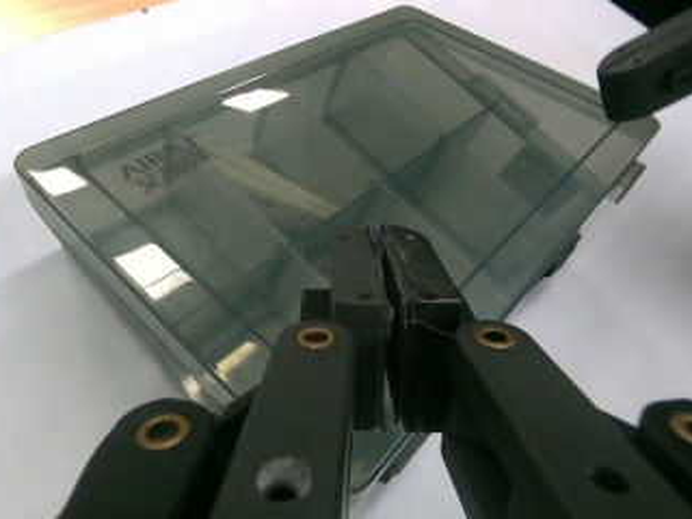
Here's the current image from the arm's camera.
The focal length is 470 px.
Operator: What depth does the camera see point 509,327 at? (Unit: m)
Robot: The depth is 0.077 meters.
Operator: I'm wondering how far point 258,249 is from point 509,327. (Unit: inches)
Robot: 3.8 inches or so.
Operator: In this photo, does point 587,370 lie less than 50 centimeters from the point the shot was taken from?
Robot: Yes.
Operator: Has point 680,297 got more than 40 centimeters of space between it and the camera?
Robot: No.
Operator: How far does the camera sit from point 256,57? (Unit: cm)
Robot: It's roughly 25.5 centimeters from the lens.
